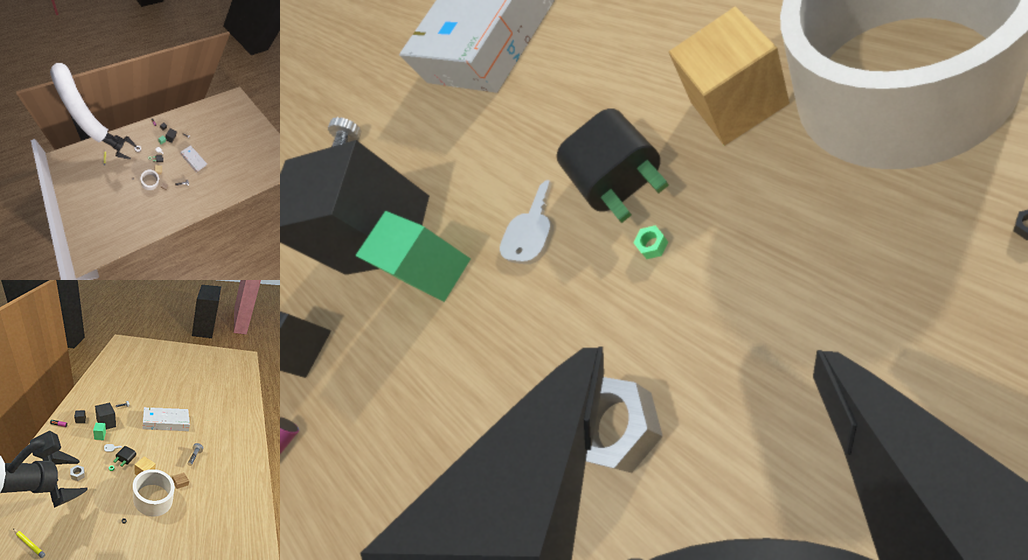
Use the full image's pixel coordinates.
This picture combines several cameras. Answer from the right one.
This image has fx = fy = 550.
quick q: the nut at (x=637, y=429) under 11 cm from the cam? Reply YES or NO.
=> NO.
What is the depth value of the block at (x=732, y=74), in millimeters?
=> I'd say 232 mm.
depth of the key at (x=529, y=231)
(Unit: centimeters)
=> Roughly 28.2 cm from the viewpoint.
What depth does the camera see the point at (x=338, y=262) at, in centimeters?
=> Approximately 31.1 cm.
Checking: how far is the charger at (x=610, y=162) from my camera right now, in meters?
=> I'd estimate 0.254 m.
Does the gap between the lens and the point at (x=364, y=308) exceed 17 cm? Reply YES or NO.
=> YES.
